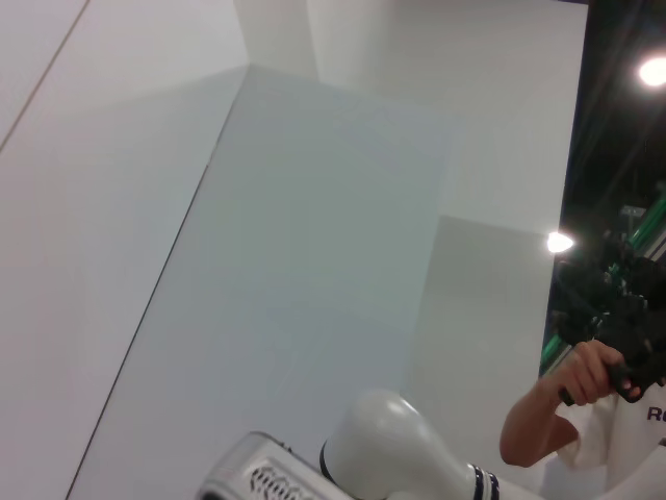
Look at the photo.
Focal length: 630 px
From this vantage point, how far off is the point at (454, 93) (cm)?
237.6cm.

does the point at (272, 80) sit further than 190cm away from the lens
No.

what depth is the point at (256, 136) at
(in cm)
112.8cm.

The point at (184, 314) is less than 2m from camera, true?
Yes.

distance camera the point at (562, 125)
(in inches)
89.8in.

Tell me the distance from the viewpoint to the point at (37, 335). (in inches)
28.7in.

